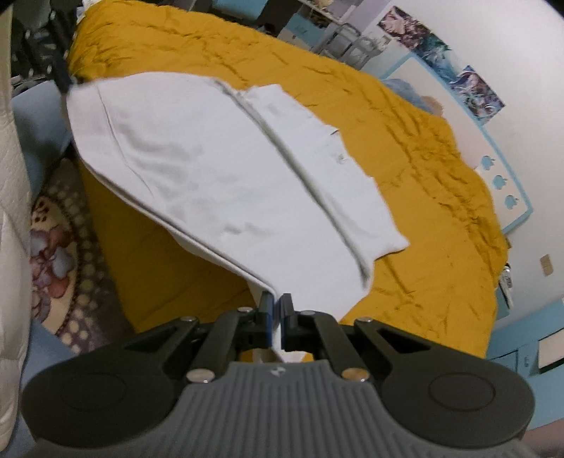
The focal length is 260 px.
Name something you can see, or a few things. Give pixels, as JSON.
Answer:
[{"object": "white cotton garment", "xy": [225, 176]}]

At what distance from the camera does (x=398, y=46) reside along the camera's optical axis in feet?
5.47

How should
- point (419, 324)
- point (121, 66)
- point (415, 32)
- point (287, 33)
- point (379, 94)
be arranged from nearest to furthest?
point (121, 66) → point (419, 324) → point (379, 94) → point (415, 32) → point (287, 33)

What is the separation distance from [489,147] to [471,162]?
207 mm

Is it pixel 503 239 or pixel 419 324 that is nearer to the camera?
pixel 419 324

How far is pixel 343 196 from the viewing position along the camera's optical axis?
1.773 ft

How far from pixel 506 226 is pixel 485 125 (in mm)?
784

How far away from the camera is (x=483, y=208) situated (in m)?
1.22

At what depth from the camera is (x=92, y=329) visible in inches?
9.86

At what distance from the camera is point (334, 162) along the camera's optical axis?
0.60 metres

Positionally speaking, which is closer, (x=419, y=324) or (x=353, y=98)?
(x=419, y=324)

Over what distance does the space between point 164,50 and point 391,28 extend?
2.23m

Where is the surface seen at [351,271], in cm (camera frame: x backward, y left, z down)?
(-40.8, -11.2, 5.3)

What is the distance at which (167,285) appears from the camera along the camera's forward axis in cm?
26.8

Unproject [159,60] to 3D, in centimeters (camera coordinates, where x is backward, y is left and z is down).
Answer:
(-42.4, 25.8, -37.7)

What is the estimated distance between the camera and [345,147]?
704mm

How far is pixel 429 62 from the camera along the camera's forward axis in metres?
1.55

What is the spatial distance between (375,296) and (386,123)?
1.07 metres
